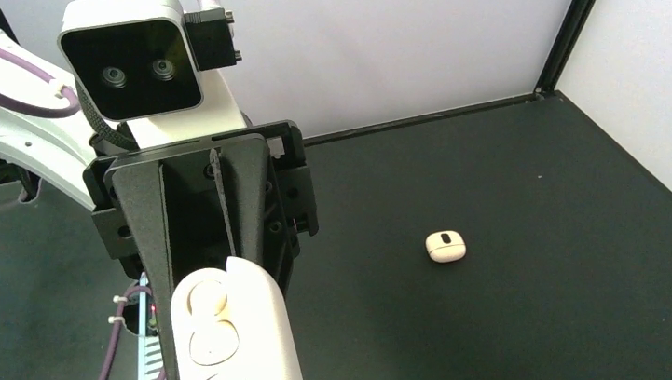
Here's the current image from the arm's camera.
Operator: What's the z-distance of the point at (264, 160) from the camera, in cm?
Robot: around 16.9 cm
Operator: What's the z-distance of the point at (611, 210) from the camera, in cm?
Robot: around 62.8 cm
Operator: What's the z-distance of the point at (253, 193) from the camera, in cm?
Robot: around 15.9 cm
Operator: What's the z-distance of the point at (252, 290) from the camera, in cm?
Robot: around 13.0 cm
Operator: What's the z-distance of the point at (612, 45) from the camera, in cm?
Robot: around 71.8 cm
Operator: What's the z-distance of the point at (384, 377) from the camera, in cm?
Robot: around 46.9 cm
Operator: Give the depth of the point at (74, 237) relative to the camera. I need it in cm.
Robot: around 60.1 cm
Operator: Give the 3D distance separating the point at (612, 45) and the point at (252, 290). I need it in cm.
Robot: around 85.2 cm
